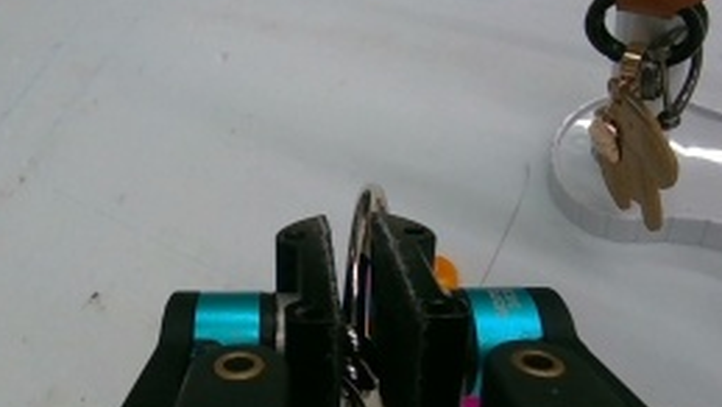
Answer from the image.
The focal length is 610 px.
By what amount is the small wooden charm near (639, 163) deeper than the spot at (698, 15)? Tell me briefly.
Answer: The extra depth of the small wooden charm near (639, 163) over the spot at (698, 15) is 3.8cm.
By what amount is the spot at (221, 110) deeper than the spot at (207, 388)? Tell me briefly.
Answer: The extra depth of the spot at (221, 110) over the spot at (207, 388) is 26.6cm.
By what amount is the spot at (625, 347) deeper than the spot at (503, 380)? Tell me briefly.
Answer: The extra depth of the spot at (625, 347) over the spot at (503, 380) is 14.5cm.
